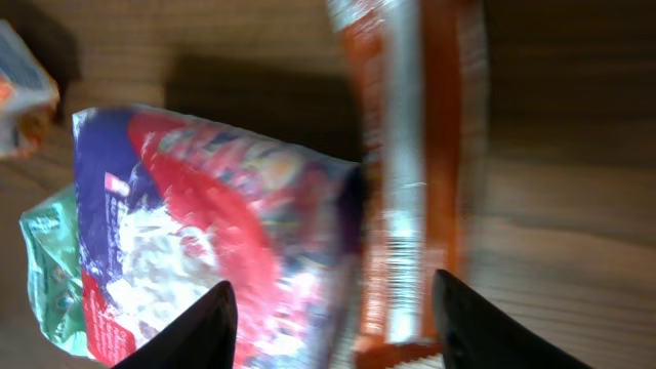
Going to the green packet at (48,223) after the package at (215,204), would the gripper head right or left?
left
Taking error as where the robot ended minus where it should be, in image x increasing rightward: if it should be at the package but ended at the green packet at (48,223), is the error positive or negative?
negative
